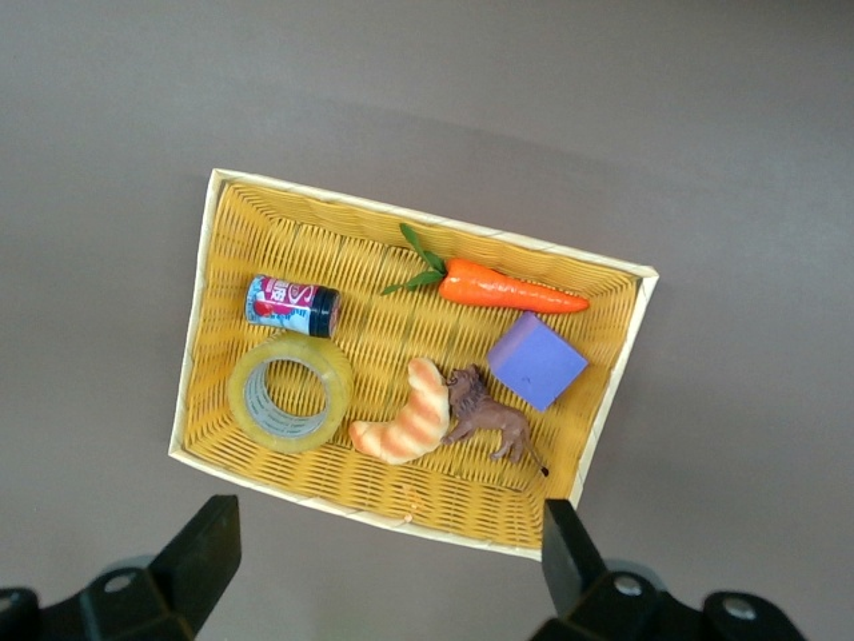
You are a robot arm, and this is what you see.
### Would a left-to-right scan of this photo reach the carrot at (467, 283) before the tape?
No

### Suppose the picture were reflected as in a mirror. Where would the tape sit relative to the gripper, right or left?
Right

